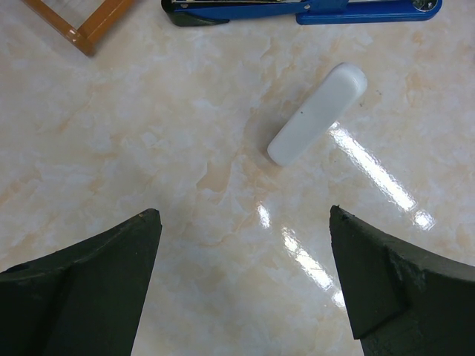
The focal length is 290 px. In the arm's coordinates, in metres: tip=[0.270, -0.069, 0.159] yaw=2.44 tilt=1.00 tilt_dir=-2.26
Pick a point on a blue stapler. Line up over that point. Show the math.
Blue stapler: at (185, 12)
Spot straight below the gripper: (248, 215)
Error right in the image ≈ -0.061 m
Error up in the image ≈ 0.200 m
Image right, in the arm's axes = (cos(yaw), sin(yaw)) = (cos(2.44), sin(2.44)) = (-0.764, 0.645)
Image up, in the arm's axes = (-sin(yaw), cos(yaw)) = (-0.645, -0.764)
Move = error right × image right + error up × image up = -0.061 × (-0.764, 0.645) + 0.200 × (-0.645, -0.764) = (-0.082, -0.192) m
Target = tip + move = (0.270, -0.069) + (-0.082, -0.192) = (0.188, -0.261) m
Length of the move = √((-0.082)² + (-0.192)²) = 0.209 m
Lined up already (within 0.02 m)? 0.209 ≥ 0.02, so no
